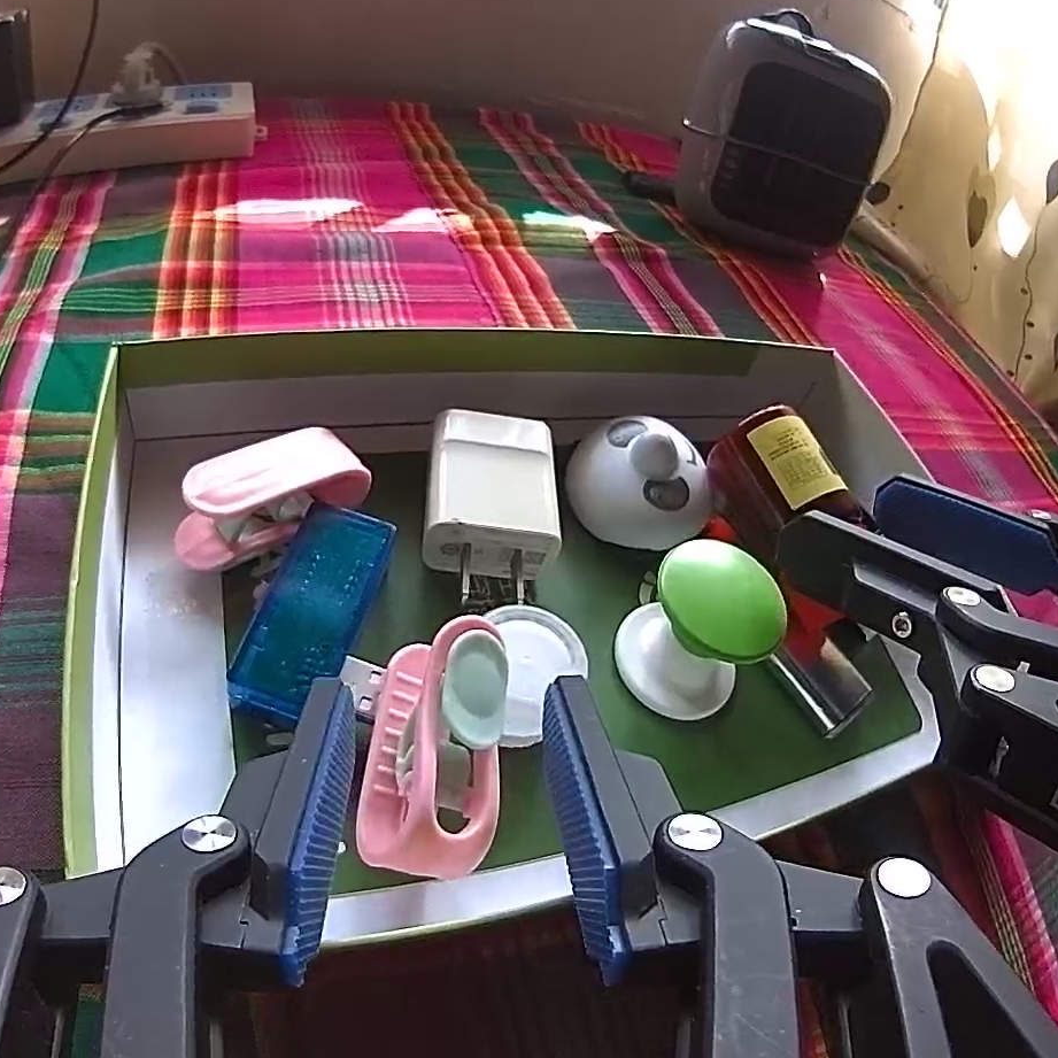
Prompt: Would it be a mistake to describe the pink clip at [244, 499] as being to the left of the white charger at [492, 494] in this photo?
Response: no

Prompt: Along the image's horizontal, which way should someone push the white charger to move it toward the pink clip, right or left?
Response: left

